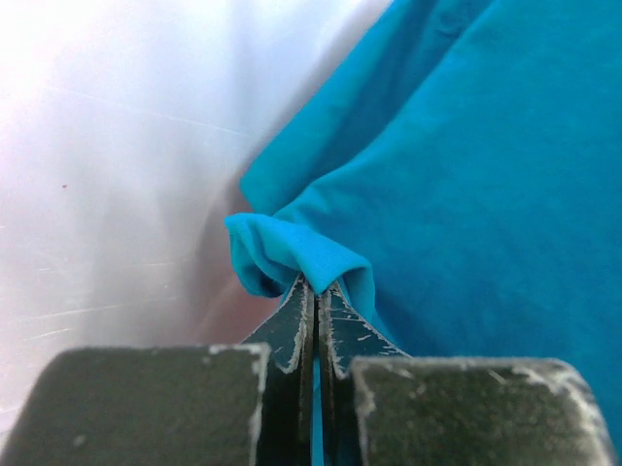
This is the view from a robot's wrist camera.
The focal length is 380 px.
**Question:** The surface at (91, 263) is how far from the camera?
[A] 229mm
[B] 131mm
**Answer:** A

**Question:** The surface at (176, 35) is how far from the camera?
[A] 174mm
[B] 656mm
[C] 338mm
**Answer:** A

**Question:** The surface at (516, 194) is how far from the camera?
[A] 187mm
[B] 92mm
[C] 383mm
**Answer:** A

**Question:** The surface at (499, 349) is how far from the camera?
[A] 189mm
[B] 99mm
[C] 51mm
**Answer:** A

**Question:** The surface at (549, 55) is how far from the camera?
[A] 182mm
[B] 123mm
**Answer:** A

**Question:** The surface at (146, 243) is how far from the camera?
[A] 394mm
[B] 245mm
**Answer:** B

